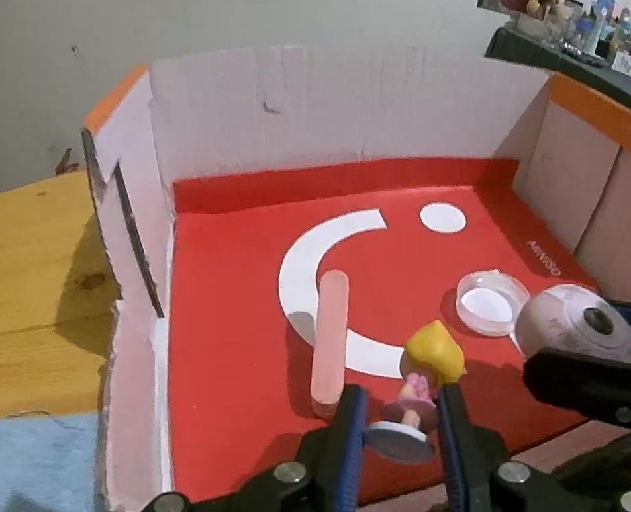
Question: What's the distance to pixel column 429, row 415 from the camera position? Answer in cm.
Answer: 10.5 cm

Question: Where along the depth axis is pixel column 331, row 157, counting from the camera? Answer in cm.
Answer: 26.8 cm

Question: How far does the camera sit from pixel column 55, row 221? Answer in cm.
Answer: 28.8 cm

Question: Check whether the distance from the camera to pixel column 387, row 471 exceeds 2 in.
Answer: yes

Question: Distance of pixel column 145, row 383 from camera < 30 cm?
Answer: yes

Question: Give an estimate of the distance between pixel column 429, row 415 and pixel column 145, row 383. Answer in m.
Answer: 0.116 m

